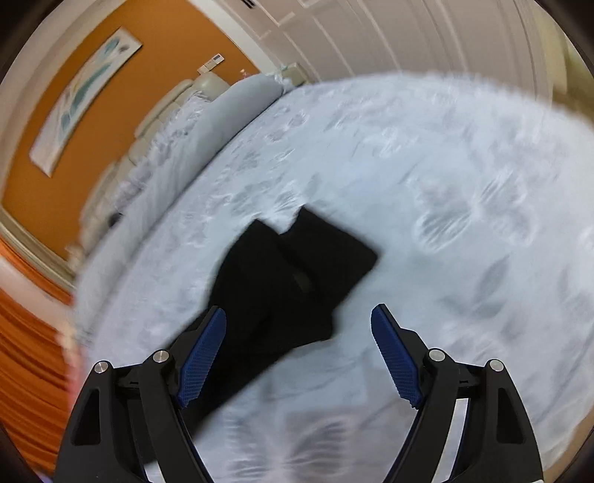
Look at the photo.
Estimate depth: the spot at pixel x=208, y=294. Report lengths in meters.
0.31m
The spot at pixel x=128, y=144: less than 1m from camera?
No
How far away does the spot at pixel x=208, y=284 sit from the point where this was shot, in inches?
14in
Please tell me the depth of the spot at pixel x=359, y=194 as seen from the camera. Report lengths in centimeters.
25cm
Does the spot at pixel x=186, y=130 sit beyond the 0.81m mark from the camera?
Yes
